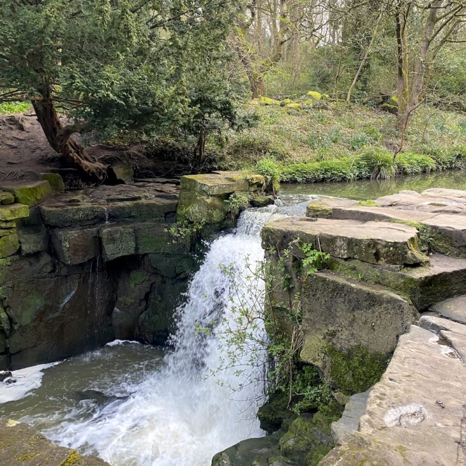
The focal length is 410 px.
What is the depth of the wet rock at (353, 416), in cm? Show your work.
Endpoints: (371, 388), (333, 441)
Real size ≈ 34.8 cm
Size in the image = √((371 − 333)² + (441 − 388)²) = 65 px
Depth = focal length × real size / size in the image = 410 × 34.8 / 65 = 219.5 cm
